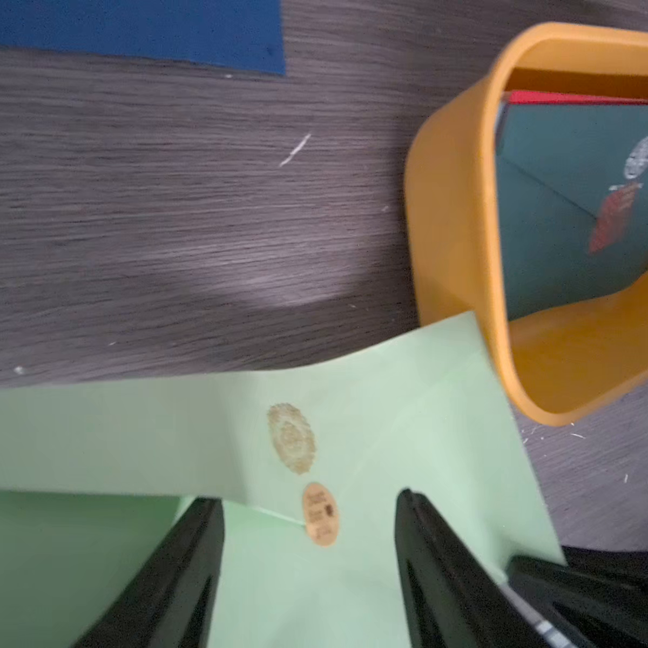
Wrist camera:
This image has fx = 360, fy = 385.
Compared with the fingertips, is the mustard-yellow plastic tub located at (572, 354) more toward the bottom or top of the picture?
Top
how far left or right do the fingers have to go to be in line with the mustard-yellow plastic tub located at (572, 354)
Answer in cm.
Right 16.6 cm
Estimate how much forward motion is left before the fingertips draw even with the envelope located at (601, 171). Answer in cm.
13.4 cm
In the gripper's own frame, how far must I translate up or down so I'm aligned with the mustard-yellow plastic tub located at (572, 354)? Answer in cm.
Down 3.3 cm
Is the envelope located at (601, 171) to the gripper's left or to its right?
Right
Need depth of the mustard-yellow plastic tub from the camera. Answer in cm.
22.1 cm
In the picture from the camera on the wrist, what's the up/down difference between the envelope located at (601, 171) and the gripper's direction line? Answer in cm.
Up 6.5 cm
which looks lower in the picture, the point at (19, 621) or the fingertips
The point at (19, 621)
